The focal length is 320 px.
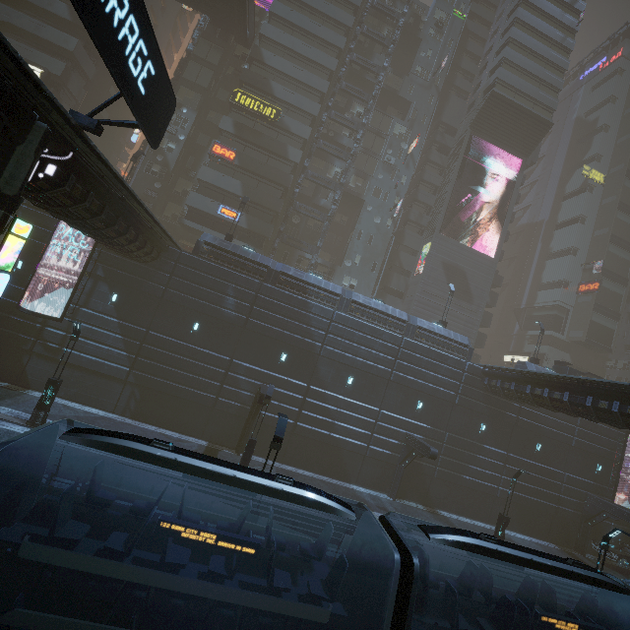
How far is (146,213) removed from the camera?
16156 millimetres

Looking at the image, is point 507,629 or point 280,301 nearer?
point 507,629

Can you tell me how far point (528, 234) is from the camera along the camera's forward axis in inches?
2522

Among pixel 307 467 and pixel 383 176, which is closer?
pixel 307 467

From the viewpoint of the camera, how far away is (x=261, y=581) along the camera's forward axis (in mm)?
6832

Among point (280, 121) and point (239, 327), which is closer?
point (239, 327)

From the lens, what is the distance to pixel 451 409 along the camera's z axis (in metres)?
25.8

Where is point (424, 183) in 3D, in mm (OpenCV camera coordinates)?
(14917, -17861, 42812)

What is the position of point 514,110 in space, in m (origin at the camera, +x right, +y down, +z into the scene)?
(24.64, -25.25, 38.94)

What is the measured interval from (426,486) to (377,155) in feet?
121

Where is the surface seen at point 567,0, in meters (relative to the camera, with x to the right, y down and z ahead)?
(32.94, -41.03, 41.09)

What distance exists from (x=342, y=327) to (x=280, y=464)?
10953mm

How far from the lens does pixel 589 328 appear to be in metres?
49.5

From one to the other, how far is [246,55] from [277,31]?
4624mm

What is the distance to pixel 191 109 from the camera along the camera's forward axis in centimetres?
3406

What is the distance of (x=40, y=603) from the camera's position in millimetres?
6398

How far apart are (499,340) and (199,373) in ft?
207

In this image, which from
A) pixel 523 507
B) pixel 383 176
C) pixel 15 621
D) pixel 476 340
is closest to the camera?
pixel 15 621

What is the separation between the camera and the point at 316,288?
24594 millimetres

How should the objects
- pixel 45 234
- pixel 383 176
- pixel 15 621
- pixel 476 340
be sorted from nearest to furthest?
pixel 15 621
pixel 45 234
pixel 383 176
pixel 476 340

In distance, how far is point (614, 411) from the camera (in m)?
16.4

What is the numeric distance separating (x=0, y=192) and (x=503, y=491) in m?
35.1

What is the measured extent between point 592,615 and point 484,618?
4318mm
